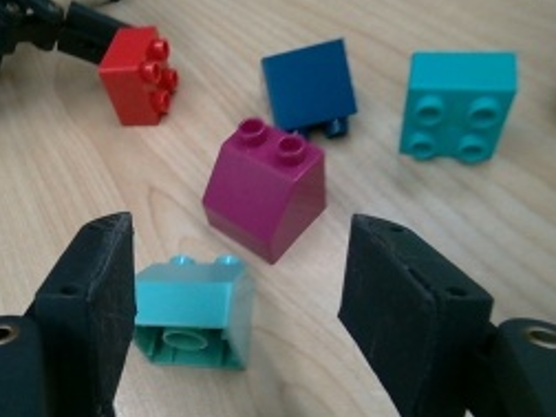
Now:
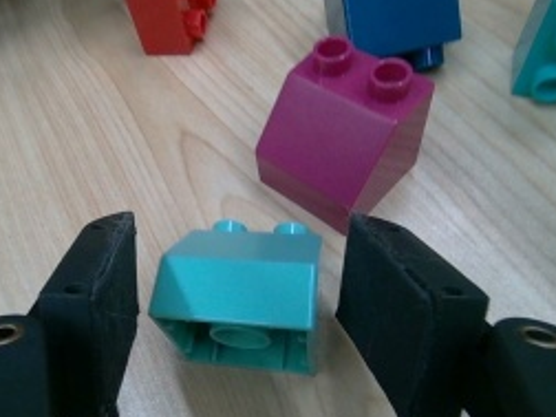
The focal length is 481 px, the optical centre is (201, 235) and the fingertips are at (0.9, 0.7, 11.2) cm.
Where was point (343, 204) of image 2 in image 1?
[265, 241]
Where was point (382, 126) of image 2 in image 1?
[287, 183]
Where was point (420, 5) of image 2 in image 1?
[323, 89]
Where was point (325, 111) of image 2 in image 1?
[248, 172]
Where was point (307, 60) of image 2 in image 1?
[235, 135]
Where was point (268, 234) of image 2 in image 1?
[210, 265]
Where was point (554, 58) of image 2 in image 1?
[419, 127]
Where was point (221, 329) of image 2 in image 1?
[174, 334]
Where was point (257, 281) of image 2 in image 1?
[204, 297]
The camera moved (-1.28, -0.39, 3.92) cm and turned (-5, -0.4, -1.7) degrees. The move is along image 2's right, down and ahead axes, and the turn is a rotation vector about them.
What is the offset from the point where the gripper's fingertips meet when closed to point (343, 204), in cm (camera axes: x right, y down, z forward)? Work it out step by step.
Match in image 1: (265, 241)
Lens distortion: small
With the camera's turn undone = (265, 241) rotated by (5, 0.4, 1.7) degrees = (269, 201)
Parallax in x = 269 - 343 = -74 px
Pixels from centre = 269 - 201 = 68 px
Depth = (focal length · move right - pixels from centre · move ahead) / parallax = (481 · (-1.28) - 68 · 3.92) / (-74) = (-615.68 - 266.56) / (-74) = -882.24 / (-74) = 11.9 cm
Right of the camera = (x - centre x) · depth / focal length = (343 - 201) · 11.9 / 481 = 3.5 cm
Down from the camera = (y - centre y) · depth / focal length = (204 - 235) · 11.9 / 481 = -0.8 cm
Offset = (right, down, depth) - fingertips = (3.5, -0.8, 11.9) - (0.9, 0.7, 11.2) = (2.6, -1.5, 0.7) cm
Is that point where the fingertips would close? maybe
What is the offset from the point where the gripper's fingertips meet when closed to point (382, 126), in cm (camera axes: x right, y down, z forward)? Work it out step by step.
Match in image 1: (287, 183)
Lens distortion: small
With the camera's turn undone = (287, 183) rotated by (5, 0.4, 1.7) degrees = (294, 143)
Parallax in x = 294 - 382 = -88 px
Pixels from centre = 294 - 201 = 93 px
Depth = (focal length · move right - pixels from centre · move ahead) / parallax = (481 · (-1.28) - 93 · 3.92) / (-88) = (-615.68 - 364.56) / (-88) = -980.24 / (-88) = 11.1 cm
Right of the camera = (x - centre x) · depth / focal length = (382 - 201) · 11.1 / 481 = 4.2 cm
Down from the camera = (y - centre y) · depth / focal length = (126 - 235) · 11.1 / 481 = -2.5 cm
Offset = (right, down, depth) - fingertips = (4.2, -2.5, 11.1) - (0.9, 0.7, 11.2) = (3.3, -3.2, -0.1) cm
Is that point where the fingertips would close? no
